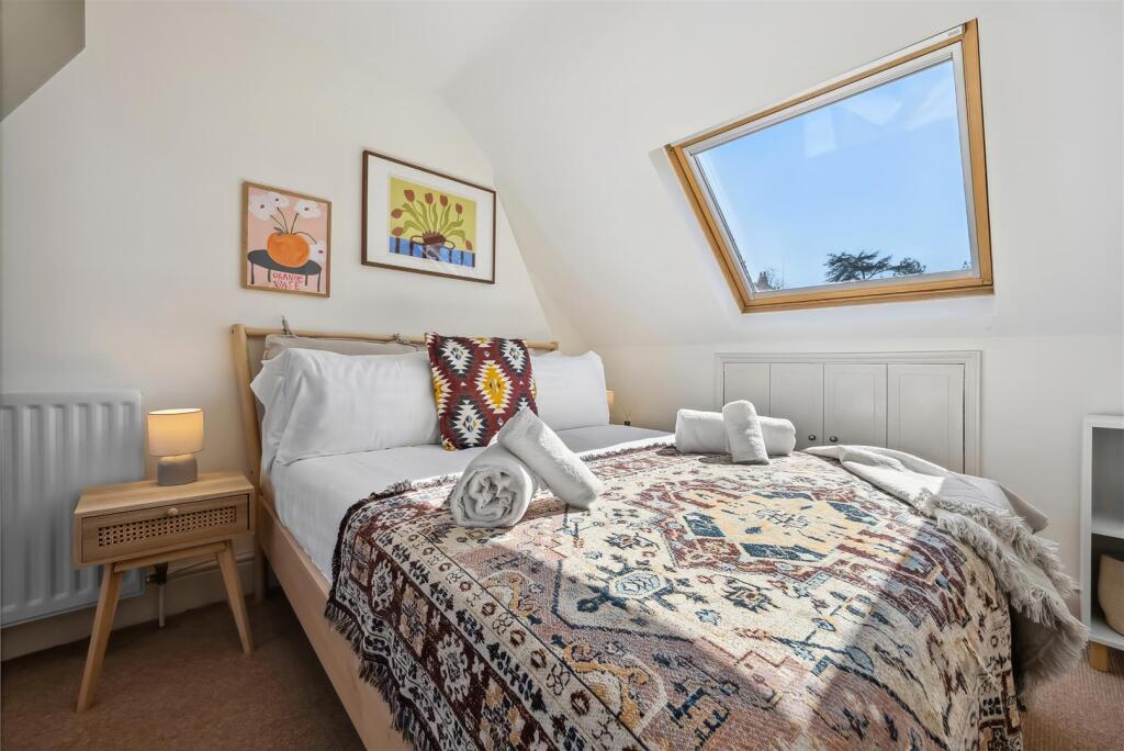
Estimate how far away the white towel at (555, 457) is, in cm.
90.0
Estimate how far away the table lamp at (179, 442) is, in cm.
145.6
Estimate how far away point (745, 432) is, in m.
1.296
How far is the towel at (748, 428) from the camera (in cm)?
134.5
